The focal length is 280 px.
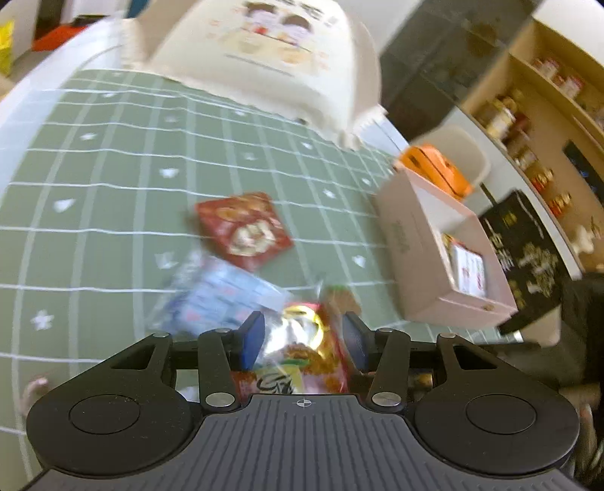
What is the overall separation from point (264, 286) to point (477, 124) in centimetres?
144.2

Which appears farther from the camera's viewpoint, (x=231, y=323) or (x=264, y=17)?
(x=264, y=17)

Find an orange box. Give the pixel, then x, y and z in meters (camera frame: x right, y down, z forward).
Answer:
[434, 170], at (0.247, -0.148, 0.474)

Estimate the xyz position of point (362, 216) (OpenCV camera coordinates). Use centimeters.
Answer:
(7.8, -4.3, 36.3)

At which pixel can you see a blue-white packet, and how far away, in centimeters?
(223, 298), 18.8 centimeters

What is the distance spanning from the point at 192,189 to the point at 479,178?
1234 mm

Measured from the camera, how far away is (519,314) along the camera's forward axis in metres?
0.37

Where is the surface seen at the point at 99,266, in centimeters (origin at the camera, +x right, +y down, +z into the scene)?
(-14.7, 1.2, 16.6)

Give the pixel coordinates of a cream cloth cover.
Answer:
(272,57)

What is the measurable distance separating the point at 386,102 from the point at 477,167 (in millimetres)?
887

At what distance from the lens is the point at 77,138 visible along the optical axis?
0.21m

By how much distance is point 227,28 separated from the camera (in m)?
0.34

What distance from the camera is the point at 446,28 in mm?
1179

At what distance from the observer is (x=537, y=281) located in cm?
35.9

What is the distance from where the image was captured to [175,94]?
12.91 inches

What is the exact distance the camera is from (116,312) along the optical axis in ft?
0.51

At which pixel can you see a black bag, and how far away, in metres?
(529, 257), 0.380 metres

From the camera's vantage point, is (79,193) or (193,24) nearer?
(79,193)

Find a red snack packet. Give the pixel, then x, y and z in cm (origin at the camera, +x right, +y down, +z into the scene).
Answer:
[245, 230], at (-4.7, -1.6, 23.3)

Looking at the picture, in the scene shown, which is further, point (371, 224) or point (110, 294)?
point (371, 224)

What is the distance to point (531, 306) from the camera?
35.5 cm

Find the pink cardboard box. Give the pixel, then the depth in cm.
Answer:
(412, 242), 31.2 cm

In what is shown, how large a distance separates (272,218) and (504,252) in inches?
16.98
